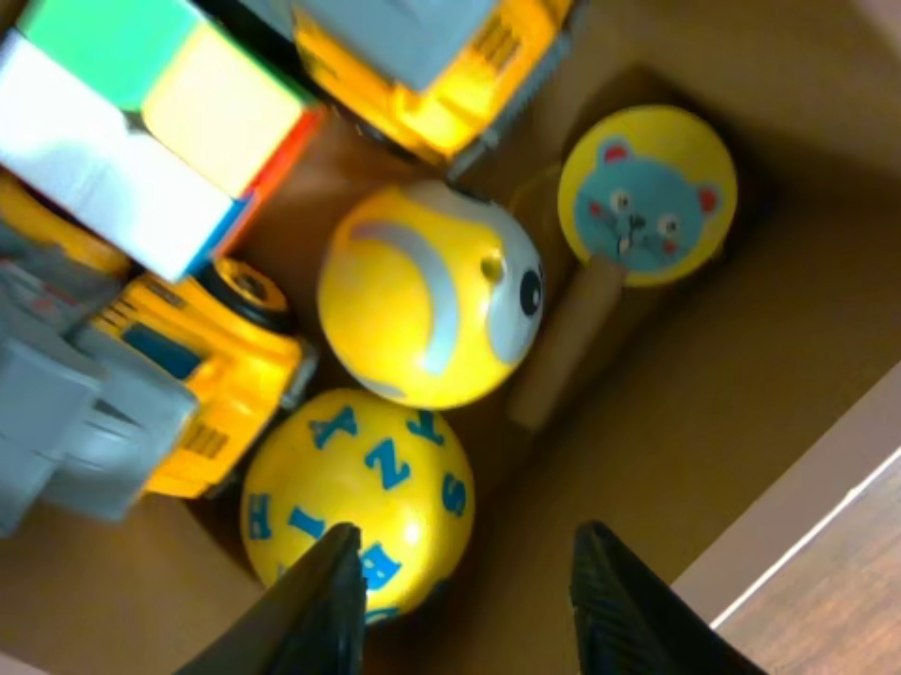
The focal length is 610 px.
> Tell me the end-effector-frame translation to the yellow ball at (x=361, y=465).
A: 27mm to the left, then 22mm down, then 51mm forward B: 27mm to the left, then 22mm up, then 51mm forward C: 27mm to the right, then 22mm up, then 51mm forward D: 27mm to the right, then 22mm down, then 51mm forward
A
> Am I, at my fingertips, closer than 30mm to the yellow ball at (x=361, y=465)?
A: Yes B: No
B
